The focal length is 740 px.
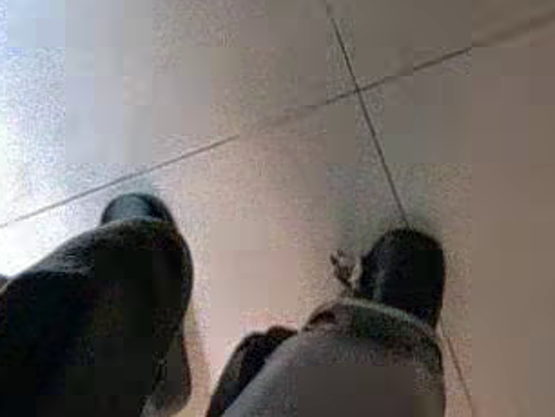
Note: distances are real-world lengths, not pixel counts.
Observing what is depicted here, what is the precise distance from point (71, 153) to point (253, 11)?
191 mm

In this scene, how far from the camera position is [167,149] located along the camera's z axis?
2.017ft

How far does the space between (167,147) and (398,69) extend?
19.8 centimetres

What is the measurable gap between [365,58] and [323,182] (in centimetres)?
10.5

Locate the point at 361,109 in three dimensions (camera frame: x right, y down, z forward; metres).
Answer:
(0.068, -0.080, 0.586)

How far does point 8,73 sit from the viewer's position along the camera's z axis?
0.630 m

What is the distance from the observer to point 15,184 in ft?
2.099

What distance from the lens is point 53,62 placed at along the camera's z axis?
24.48 inches

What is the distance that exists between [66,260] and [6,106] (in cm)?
59.1

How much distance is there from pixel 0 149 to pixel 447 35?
380mm

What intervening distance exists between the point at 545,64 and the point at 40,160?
16.49 inches

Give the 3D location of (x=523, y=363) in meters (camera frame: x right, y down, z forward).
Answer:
(0.202, 0.127, 0.589)

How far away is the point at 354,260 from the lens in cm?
60.2

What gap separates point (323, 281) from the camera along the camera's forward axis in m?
0.607

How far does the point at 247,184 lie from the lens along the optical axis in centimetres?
60.7

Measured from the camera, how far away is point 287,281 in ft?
2.006

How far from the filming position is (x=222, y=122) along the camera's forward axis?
1.985ft

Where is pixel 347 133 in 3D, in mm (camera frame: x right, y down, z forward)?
(57, -61, 590)
